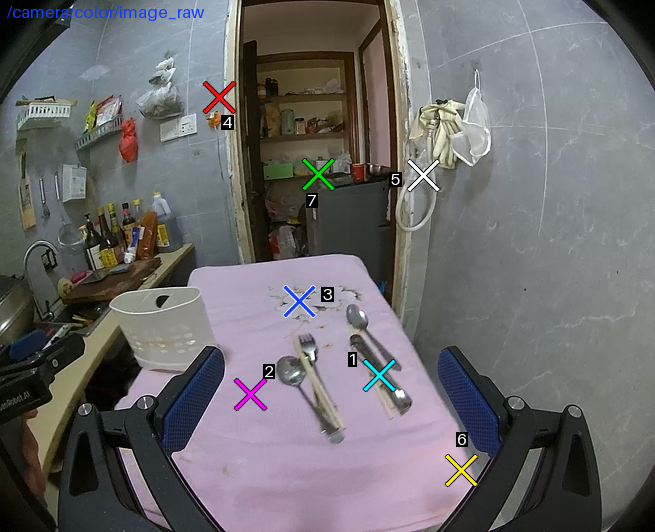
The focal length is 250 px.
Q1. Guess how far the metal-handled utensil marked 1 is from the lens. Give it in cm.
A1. 33.6

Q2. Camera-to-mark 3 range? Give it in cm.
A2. 53.8

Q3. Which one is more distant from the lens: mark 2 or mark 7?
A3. mark 7

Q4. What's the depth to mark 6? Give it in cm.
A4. 18.7

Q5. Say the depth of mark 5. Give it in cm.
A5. 85.0

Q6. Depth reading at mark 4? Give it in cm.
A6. 74.0

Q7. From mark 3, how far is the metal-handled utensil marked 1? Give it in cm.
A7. 25.8

